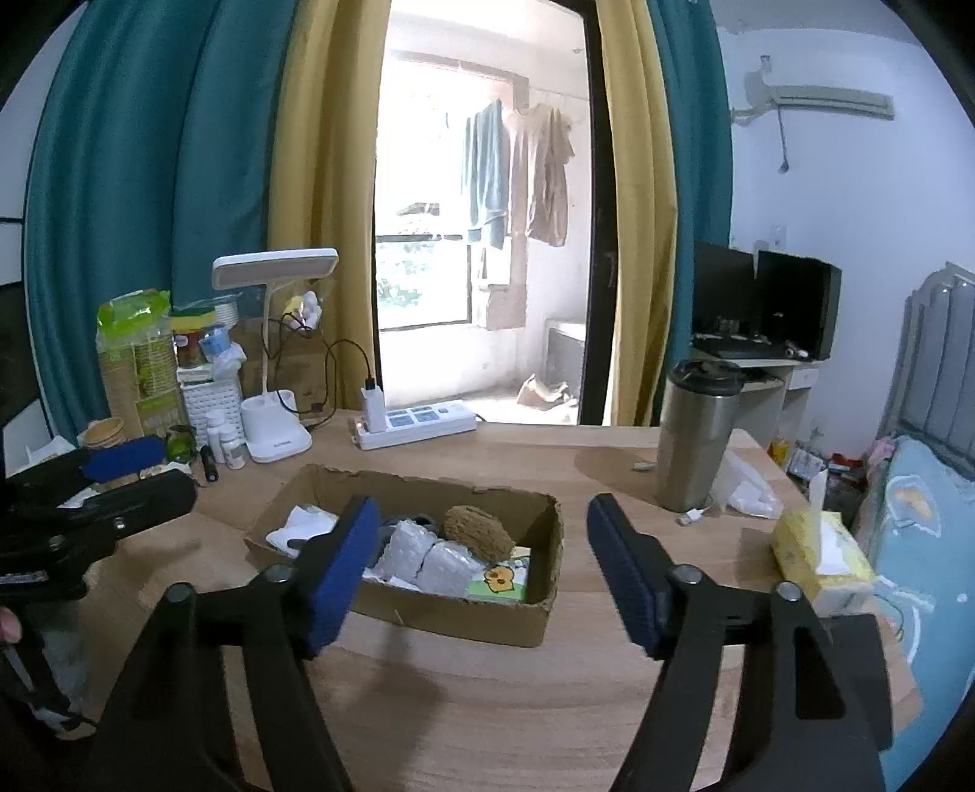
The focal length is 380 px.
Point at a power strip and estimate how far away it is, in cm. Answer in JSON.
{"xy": [425, 421], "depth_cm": 57.2}
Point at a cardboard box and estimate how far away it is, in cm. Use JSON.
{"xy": [529, 515], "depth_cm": 33.2}
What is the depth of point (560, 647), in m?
0.241
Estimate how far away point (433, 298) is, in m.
2.451
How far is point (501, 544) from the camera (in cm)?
26.7
